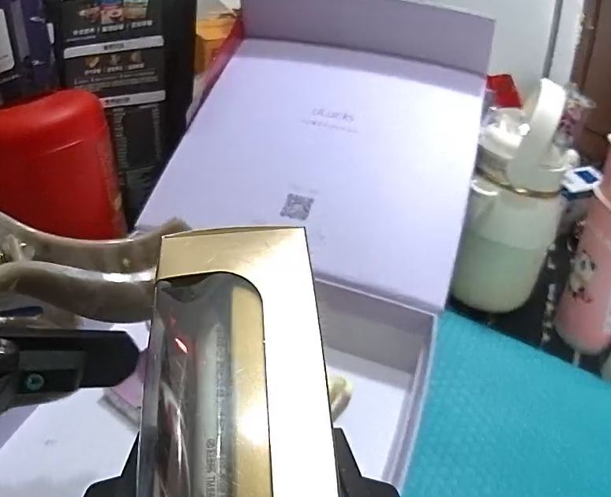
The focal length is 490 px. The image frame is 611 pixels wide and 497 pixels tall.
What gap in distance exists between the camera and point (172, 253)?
111 mm

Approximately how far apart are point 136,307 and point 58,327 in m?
0.027

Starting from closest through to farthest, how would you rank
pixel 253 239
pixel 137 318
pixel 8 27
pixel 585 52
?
1. pixel 253 239
2. pixel 137 318
3. pixel 8 27
4. pixel 585 52

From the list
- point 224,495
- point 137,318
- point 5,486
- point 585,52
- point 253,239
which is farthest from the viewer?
point 585,52

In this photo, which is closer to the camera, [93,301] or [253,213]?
[93,301]

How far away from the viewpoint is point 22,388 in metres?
0.106

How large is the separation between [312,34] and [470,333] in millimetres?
285

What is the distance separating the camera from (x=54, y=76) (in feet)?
1.086

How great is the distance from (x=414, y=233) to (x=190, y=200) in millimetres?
158

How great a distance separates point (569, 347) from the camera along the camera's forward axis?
377mm

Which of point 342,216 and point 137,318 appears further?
point 342,216

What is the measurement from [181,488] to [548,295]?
0.444 m

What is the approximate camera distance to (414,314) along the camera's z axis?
0.296m

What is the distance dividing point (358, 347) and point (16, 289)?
9.57 inches

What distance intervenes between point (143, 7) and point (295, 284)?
354 mm

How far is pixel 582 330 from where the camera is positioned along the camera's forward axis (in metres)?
0.363

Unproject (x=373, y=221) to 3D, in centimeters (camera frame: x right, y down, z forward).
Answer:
(4.5, -1.8, 32.1)

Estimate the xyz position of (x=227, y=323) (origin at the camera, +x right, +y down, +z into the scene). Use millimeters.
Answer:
(-16, 15, 99)

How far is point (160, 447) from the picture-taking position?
0.083m

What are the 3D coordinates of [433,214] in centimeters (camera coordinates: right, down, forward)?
(8.6, -2.4, 32.0)

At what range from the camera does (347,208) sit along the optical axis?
32.8 cm

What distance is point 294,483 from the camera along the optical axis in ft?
0.247
